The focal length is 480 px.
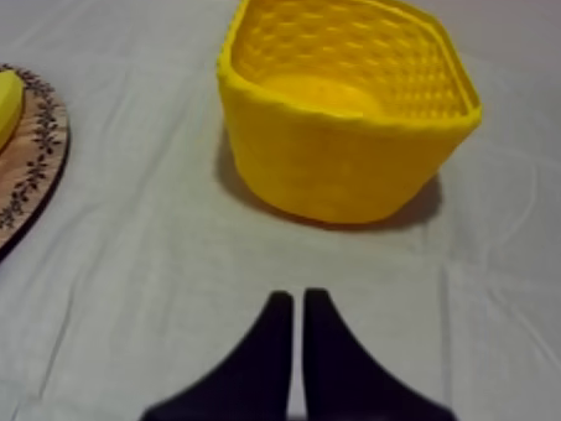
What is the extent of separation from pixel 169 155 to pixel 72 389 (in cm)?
20.2

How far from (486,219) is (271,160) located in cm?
19.8

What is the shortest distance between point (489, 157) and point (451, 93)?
121mm

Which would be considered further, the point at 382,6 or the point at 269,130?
the point at 382,6

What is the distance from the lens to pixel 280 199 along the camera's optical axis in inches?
13.35

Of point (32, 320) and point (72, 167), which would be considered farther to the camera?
point (72, 167)

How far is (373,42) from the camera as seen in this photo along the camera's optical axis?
44.6 cm

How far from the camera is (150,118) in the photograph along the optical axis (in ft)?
1.340

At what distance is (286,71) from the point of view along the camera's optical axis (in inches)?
18.30

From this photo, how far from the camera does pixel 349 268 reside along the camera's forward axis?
0.329 meters

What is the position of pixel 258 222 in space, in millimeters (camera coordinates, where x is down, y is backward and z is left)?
(8, -347, 16)

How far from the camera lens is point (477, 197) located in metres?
0.401

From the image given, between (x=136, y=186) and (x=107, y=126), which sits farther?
(x=107, y=126)

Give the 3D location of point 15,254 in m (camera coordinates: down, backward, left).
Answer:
(0.029, -0.296, 0.184)

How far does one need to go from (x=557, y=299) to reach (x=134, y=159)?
35.8 cm

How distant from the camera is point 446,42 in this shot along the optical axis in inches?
15.20

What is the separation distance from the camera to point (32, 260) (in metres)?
0.295
